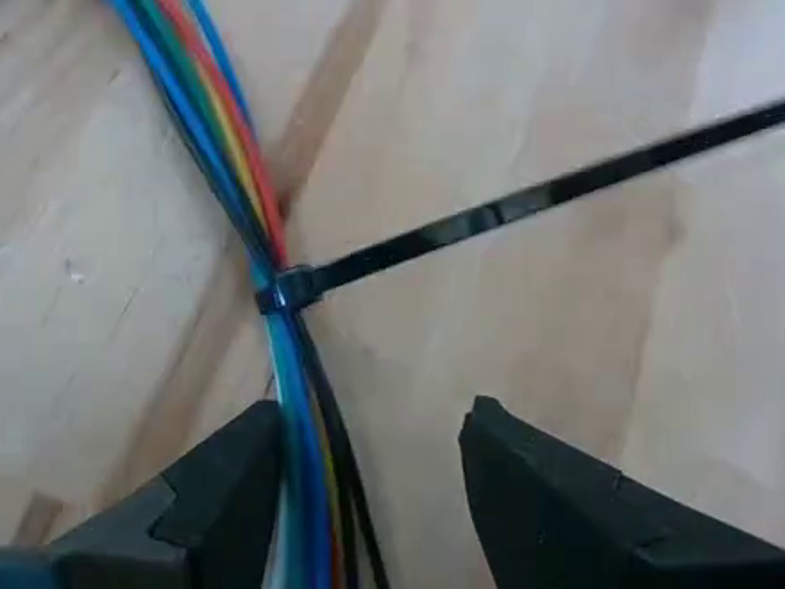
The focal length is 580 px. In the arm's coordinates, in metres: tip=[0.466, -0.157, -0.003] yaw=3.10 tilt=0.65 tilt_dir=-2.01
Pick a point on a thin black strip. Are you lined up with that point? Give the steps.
Thin black strip: at (694, 142)
Where the gripper would land if lowered straight down: (365, 429)
Error right in the image: about 0.083 m
Error up in the image: about 0.070 m
Image right, in the arm's axes = (cos(yaw), sin(yaw)) = (cos(3.10), sin(3.10)) = (-0.999, 0.042)
Image up, in the arm's axes = (-sin(yaw), cos(yaw)) = (-0.042, -0.999)
Move = error right * image right + error up * image up = 0.083 * (-0.999, 0.042) + 0.070 * (-0.042, -0.999) = (-0.086, -0.066) m
Goal = tip + move = (0.466, -0.157) + (-0.086, -0.066) = (0.380, -0.223) m
Length of the move = sqrt((-0.086)^2 + (-0.066)^2) = 0.108 m
Lined up (within 0.02 m)? 0.108 >= 0.02, so no
